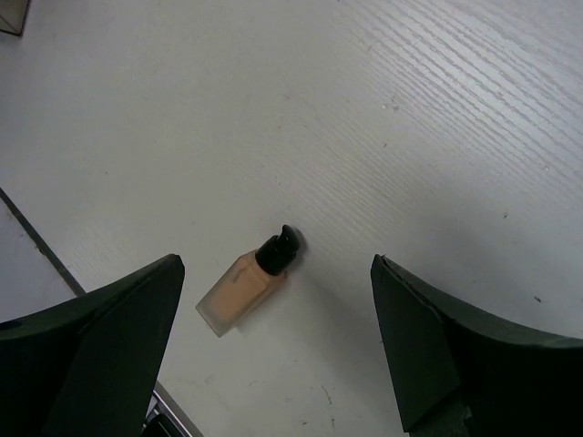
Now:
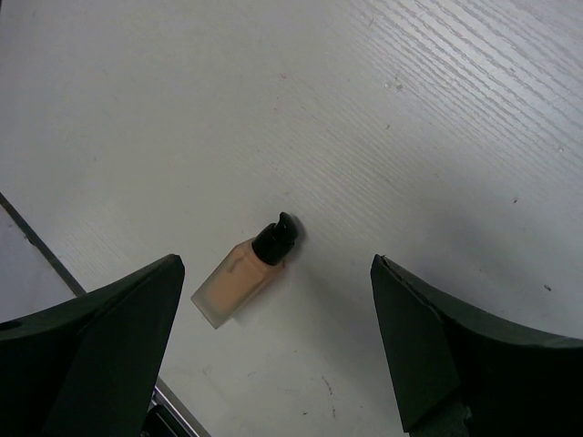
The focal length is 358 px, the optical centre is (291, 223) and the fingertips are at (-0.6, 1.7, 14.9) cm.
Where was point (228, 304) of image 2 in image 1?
[231, 313]
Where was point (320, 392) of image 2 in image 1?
[319, 402]
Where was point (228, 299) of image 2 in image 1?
[231, 308]
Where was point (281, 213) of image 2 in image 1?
[283, 226]
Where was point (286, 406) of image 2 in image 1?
[286, 416]
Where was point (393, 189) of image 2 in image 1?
[391, 204]
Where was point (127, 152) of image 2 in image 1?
[136, 166]
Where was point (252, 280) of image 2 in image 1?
[255, 290]
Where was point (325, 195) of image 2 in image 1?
[326, 209]
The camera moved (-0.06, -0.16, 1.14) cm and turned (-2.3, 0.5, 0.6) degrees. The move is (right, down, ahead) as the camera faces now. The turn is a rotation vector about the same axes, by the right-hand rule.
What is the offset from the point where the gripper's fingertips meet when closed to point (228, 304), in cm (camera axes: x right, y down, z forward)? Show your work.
Same point in image 1: (231, 313)
Lens distortion: small
Corrected for the turn = (231, 313) rotated by (2.3, -0.5, -0.6) degrees = (229, 299)
Disparity in y = 299 - 304 = -5 px, too small to triangulate
Estimated depth ≈ 25.6 cm
Right of the camera = (x - centre x) · depth / focal length = (228 - 291) · 25.6 / 358 = -4.5 cm
Down from the camera = (y - centre y) · depth / focal length = (304 - 223) · 25.6 / 358 = 5.8 cm
Offset = (right, down, depth) - fingertips = (-4.5, 5.8, 25.6) - (-0.6, 1.7, 14.9) = (-3.9, 4.1, 10.7) cm
Between the fingers? no
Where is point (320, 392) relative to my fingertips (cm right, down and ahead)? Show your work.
Same point in image 1: (319, 402)
Lens distortion: small
Corrected for the turn = (319, 402) rotated by (2.3, -0.5, -0.6) degrees = (317, 384)
Disparity in y = 384 - 392 = -8 px, too small to triangulate
Estimated depth ≈ 27.3 cm
Right of the camera = (x - centre x) · depth / focal length = (320 - 291) · 27.3 / 358 = 2.2 cm
Down from the camera = (y - centre y) · depth / focal length = (392 - 223) · 27.3 / 358 = 12.9 cm
Offset = (right, down, depth) - fingertips = (2.2, 12.9, 27.3) - (-0.6, 1.7, 14.9) = (2.8, 11.2, 12.4) cm
Between the fingers? no
